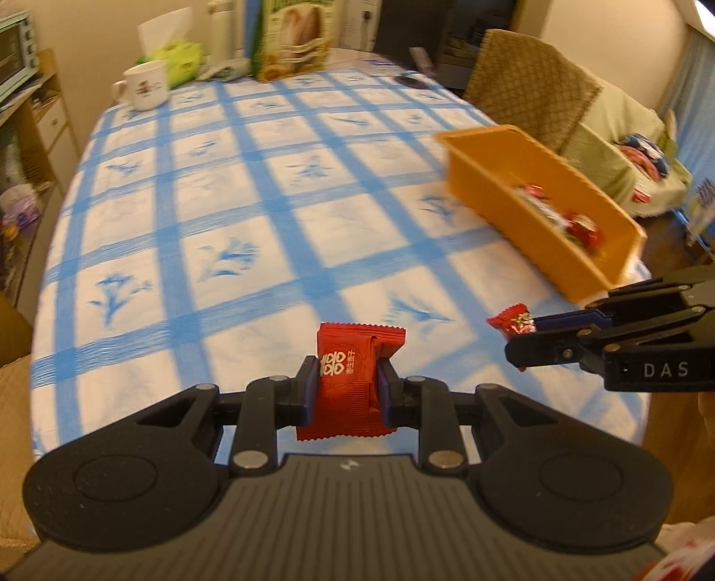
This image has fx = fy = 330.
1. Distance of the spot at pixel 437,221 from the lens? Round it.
35 cm
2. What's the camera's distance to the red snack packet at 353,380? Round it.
14 cm
